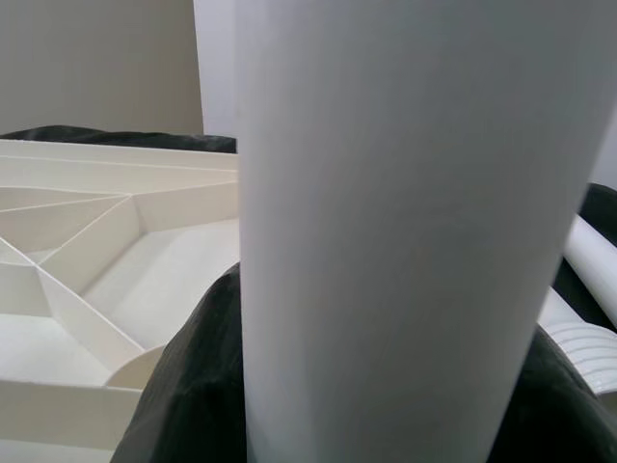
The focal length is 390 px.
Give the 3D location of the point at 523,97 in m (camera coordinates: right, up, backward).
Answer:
(0.023, 0.014, -0.041)

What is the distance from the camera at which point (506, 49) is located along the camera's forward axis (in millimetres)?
39

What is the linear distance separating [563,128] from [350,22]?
0.087 feet

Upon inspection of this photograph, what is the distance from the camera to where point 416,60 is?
0.039m

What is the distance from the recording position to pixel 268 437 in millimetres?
58

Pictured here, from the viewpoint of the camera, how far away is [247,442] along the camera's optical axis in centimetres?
6.2

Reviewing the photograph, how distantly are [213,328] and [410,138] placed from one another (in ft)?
0.142

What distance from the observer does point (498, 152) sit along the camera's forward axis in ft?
0.140

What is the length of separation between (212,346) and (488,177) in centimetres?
4.6

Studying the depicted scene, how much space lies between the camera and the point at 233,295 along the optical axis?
0.070 m

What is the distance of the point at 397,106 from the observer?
1.59 inches

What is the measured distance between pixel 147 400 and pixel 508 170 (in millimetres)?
58

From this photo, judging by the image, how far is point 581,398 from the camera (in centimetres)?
5.9

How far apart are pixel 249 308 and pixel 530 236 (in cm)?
3.9

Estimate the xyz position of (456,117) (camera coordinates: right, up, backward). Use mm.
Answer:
(15, 11, -40)

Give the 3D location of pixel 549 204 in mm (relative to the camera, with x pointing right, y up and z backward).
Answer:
(30, 3, -48)

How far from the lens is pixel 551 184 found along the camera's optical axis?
0.046 metres

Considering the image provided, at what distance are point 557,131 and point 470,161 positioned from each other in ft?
0.035
